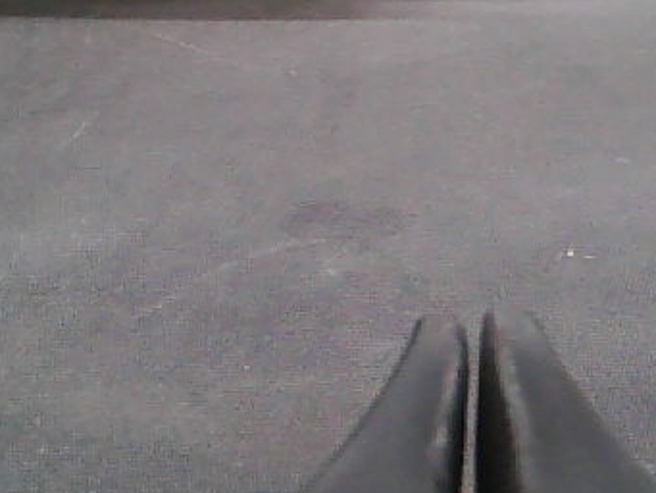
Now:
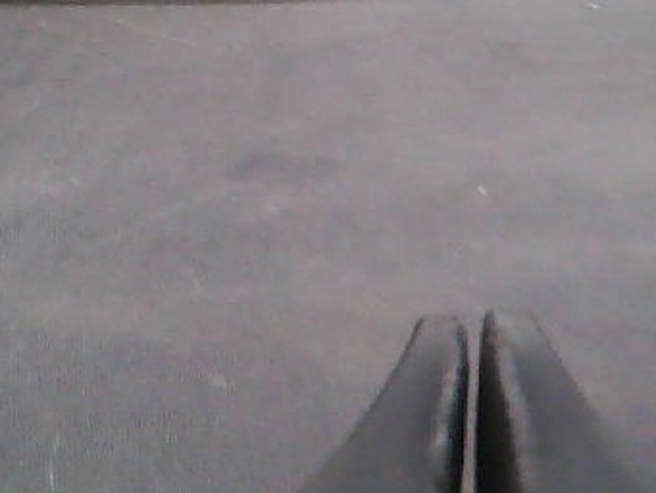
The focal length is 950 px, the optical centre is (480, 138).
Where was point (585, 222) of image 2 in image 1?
out of view
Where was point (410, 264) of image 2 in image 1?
hidden
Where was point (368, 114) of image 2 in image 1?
[436, 154]
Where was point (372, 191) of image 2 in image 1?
[445, 251]
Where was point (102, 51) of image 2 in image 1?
[148, 73]
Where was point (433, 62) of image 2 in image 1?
[504, 91]
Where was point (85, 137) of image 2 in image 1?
[127, 177]
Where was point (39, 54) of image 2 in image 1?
[81, 77]
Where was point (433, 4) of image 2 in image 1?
[500, 23]
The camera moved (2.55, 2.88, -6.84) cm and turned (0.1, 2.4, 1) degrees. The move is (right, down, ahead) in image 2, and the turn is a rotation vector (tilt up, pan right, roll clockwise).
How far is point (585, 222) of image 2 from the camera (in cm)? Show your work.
In image 1: out of view, so can't triangulate
Depth ≈ 52.5 cm
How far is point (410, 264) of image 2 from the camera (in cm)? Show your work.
In image 1: hidden, so can't triangulate
Depth ≈ 48.3 cm
